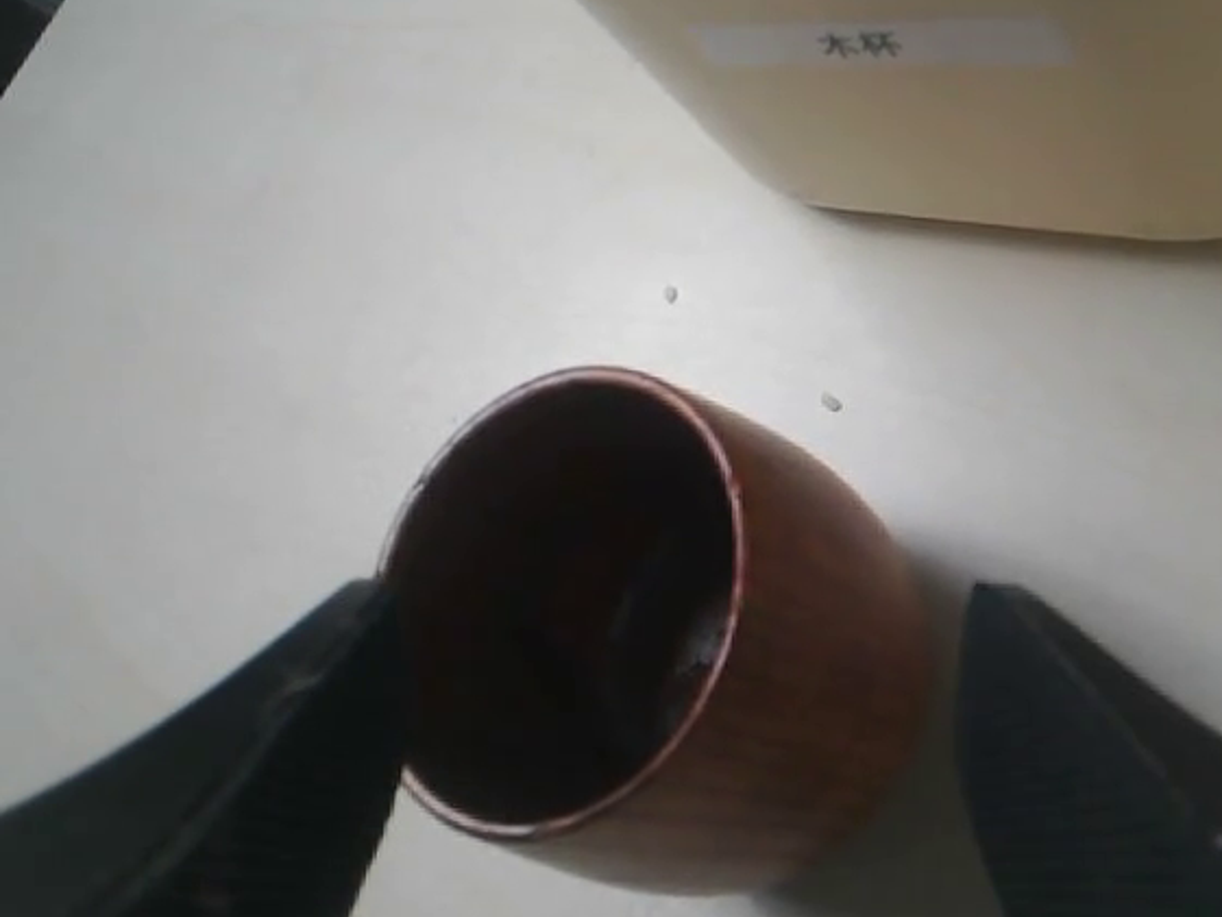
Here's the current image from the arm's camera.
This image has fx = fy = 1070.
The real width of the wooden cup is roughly 8.7 cm.
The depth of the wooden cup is 21.0 cm.
